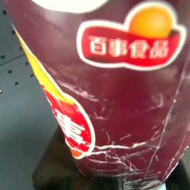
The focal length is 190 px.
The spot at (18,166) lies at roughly 215mm from the camera.
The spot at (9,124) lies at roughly 248mm from the camera.
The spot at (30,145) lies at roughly 231mm from the camera.
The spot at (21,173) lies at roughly 210mm from the camera.
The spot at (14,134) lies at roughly 240mm from the camera.
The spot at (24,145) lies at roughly 231mm from the camera.
